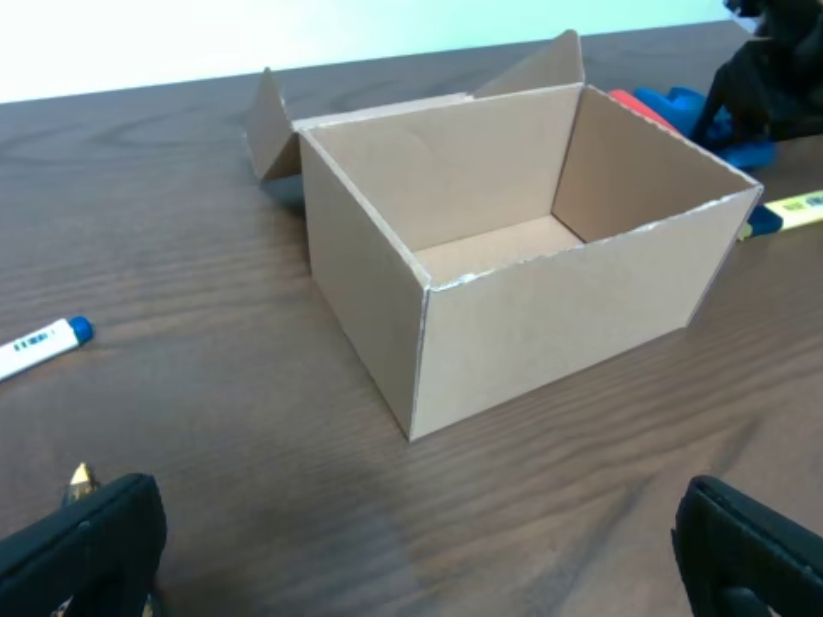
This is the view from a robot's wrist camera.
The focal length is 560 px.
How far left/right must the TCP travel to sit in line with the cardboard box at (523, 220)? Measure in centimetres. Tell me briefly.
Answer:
8.0 cm to the right or so.
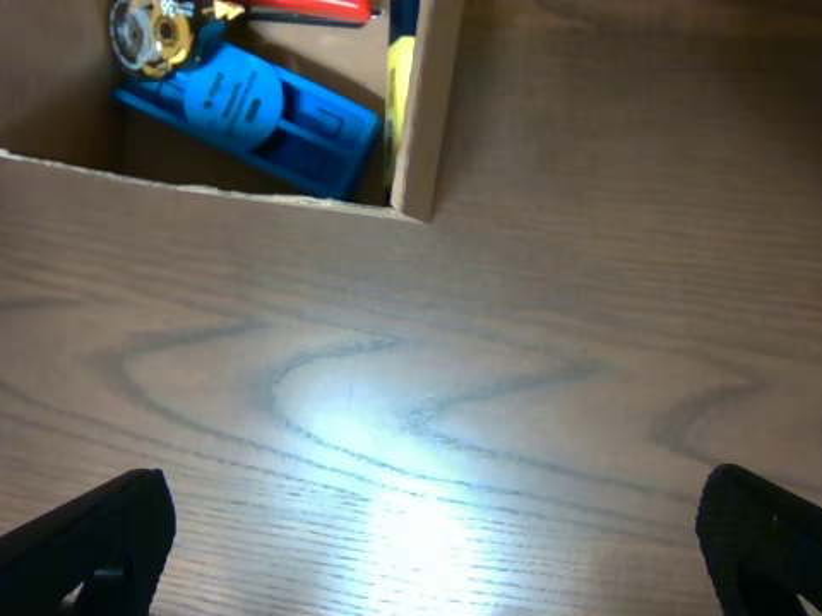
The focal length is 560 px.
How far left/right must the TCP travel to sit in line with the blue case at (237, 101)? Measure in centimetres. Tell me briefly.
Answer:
10.2 cm to the left or so.
